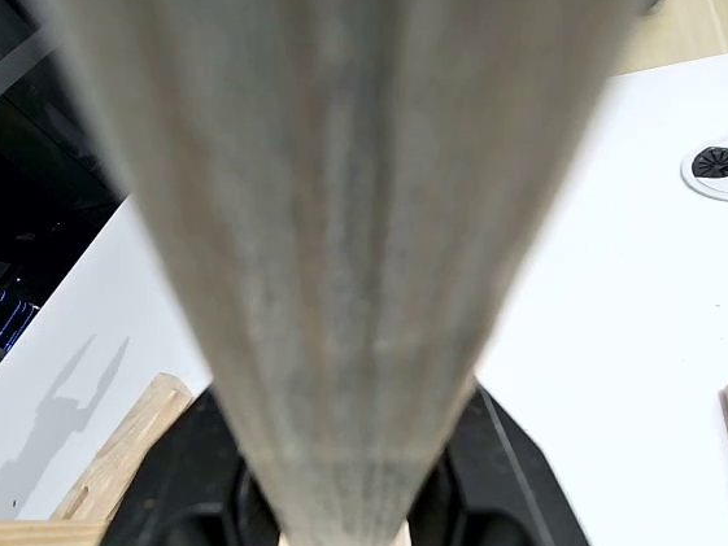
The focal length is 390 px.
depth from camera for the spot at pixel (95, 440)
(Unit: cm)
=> 33.2
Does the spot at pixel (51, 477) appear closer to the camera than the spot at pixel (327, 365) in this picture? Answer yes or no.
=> no
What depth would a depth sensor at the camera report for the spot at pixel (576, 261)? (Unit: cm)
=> 26.2
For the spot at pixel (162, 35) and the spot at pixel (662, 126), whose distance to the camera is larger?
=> spot at pixel (662, 126)
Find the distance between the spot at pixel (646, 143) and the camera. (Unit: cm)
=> 30.1
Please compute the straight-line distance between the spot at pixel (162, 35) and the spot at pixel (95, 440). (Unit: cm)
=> 40.6
